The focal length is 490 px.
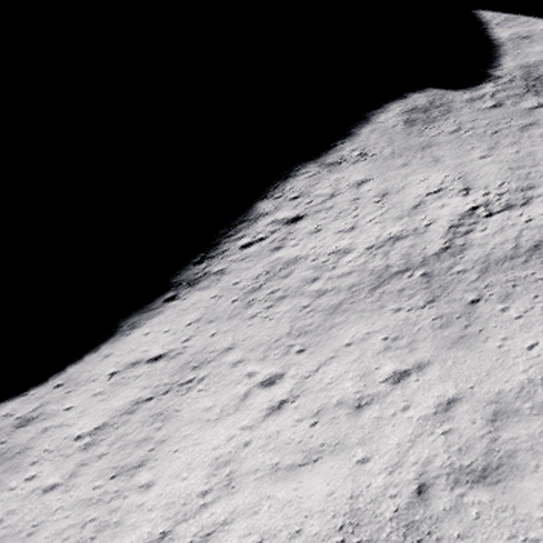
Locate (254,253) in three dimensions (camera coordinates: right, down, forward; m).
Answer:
(-0.62, -0.65, 19.09)

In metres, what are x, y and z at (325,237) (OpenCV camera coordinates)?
(2.10, -1.24, 18.99)

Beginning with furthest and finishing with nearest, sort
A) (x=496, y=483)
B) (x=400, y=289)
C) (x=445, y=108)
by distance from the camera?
1. (x=445, y=108)
2. (x=400, y=289)
3. (x=496, y=483)

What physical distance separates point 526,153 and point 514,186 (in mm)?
3404

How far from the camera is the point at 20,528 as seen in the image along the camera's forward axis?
11.0m

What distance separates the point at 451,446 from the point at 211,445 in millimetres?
5650

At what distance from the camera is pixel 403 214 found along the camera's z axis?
19.1 m

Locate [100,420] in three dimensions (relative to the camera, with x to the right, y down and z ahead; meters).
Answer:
(-4.68, 4.15, 13.49)

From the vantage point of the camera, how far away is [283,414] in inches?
483

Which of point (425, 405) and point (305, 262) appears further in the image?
point (305, 262)

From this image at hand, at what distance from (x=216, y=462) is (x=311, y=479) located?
241 cm

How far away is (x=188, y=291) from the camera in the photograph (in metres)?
17.9

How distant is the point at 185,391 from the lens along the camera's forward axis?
1388 centimetres

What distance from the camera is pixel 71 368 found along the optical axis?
1556cm

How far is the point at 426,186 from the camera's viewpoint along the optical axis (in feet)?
67.4

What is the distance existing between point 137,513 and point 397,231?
1267cm

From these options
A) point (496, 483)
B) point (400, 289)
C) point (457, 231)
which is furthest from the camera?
point (457, 231)

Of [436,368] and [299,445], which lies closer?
[299,445]

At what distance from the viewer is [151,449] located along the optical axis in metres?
12.3

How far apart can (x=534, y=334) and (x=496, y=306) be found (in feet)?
4.81

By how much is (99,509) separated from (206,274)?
9.28 meters

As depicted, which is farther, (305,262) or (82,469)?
(305,262)

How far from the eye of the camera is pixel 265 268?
59.5ft
